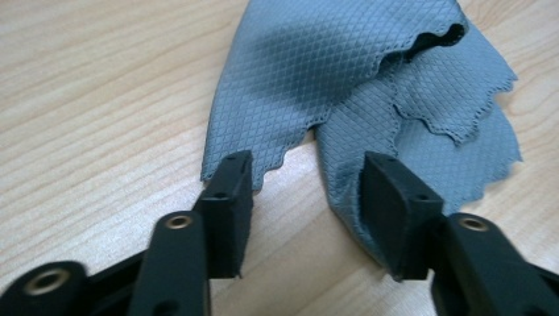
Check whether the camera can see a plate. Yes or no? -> no
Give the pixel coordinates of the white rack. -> white rack not visible
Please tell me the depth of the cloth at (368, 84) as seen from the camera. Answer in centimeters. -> 10.8
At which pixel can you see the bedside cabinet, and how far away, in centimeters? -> not visible
